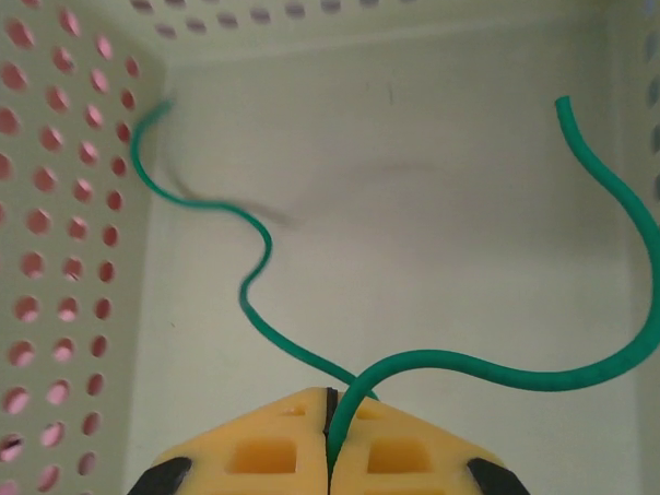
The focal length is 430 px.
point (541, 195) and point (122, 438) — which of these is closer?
point (541, 195)

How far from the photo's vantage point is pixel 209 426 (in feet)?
0.571

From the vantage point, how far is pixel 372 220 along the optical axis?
0.168m

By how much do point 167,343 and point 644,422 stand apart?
6.84 inches

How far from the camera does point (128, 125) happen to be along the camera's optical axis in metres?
0.183

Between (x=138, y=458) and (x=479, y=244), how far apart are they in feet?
0.538

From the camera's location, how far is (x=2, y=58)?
0.136 meters

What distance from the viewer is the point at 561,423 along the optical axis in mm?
141

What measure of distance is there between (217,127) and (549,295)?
149mm

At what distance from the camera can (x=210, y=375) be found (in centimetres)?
17.7

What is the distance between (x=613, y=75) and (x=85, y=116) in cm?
19.2

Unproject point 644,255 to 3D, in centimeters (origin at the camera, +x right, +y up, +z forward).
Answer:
(9.8, -0.2, 13.3)

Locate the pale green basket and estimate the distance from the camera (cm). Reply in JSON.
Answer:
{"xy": [67, 200], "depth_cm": 15.7}

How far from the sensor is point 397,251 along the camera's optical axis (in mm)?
164

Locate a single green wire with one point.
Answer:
(504, 377)

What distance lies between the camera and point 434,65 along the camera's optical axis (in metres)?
0.168

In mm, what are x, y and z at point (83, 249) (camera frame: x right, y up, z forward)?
(-94, -1, 163)

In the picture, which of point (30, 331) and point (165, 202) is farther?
point (165, 202)
